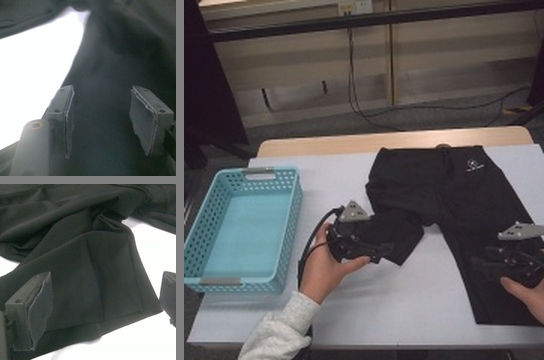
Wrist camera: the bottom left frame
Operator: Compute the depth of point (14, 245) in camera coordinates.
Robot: 16.5 cm
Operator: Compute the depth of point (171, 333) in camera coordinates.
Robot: 13.7 cm
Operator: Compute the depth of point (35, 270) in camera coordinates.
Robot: 14.0 cm
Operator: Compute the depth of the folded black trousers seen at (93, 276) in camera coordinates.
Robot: 15.5 cm
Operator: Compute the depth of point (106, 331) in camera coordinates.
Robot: 12.2 cm
